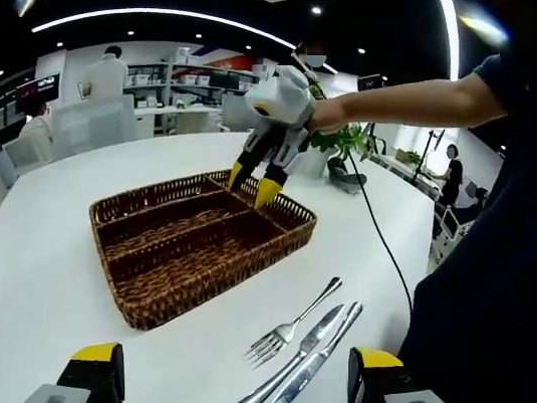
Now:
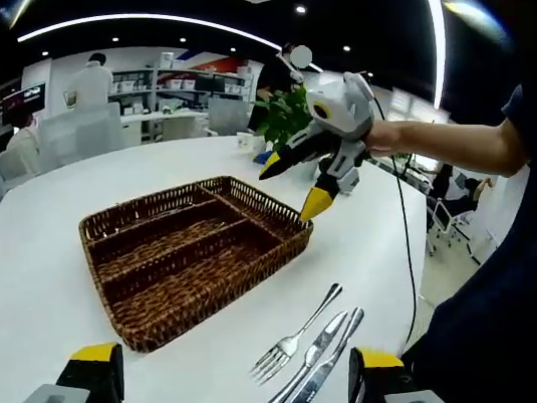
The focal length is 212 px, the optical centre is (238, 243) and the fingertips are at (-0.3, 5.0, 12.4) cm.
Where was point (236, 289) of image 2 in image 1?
[236, 275]
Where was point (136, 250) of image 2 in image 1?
[143, 234]
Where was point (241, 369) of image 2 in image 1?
[237, 353]
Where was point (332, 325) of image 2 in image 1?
[330, 316]
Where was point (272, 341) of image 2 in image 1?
[269, 327]
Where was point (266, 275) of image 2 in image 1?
[267, 264]
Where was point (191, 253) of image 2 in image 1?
[196, 239]
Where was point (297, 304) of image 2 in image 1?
[296, 293]
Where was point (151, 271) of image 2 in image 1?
[155, 254]
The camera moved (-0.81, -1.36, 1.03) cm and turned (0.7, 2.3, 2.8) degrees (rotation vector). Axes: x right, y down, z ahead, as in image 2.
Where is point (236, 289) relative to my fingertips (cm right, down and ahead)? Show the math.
Match in image 1: (236, 275)
Lens distortion: too large to triangulate
Estimated depth ≈ 26.7 cm
Right of the camera = (x - centre x) * depth / focal length = (236 - 238) * 26.7 / 212 = -0.3 cm
Down from the camera = (y - centre y) * depth / focal length = (289 - 243) * 26.7 / 212 = 5.8 cm
From the fingertips = (right, down, depth) - fingertips = (-0.3, 5.8, 26.7) - (-0.3, 5.0, 12.4) = (0.0, 0.8, 14.3) cm
Would the fingertips close on that exact spot? no
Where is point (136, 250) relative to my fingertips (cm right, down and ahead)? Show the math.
Match in image 1: (143, 234)
Lens distortion: small
Corrected for the turn = (143, 234) rotated by (-0.7, -2.3, -2.8) degrees = (132, 241)
Parallax in y = 241 - 250 = -9 px, too small to triangulate
Estimated depth ≈ 31.1 cm
Right of the camera ≈ -16.4 cm
Down from the camera ≈ 1.1 cm
From the fingertips = (right, down, depth) - fingertips = (-16.4, 1.1, 31.1) - (-0.3, 5.0, 12.4) = (-16.1, -3.9, 18.7) cm
Would the fingertips close on that exact spot? no
